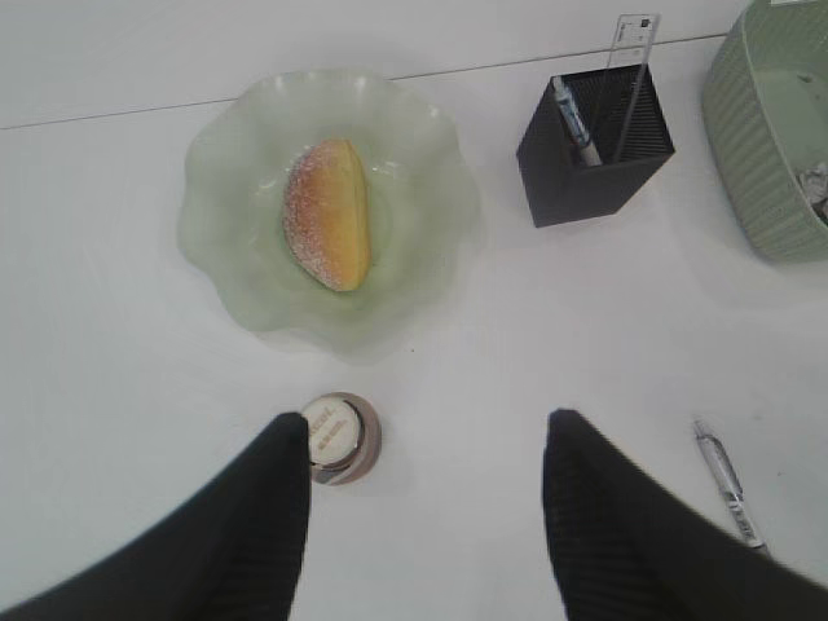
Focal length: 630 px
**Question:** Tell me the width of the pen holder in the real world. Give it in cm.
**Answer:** around 12 cm

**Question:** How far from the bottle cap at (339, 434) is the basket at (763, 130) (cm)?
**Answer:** around 38 cm

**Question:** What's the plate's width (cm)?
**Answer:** around 22 cm

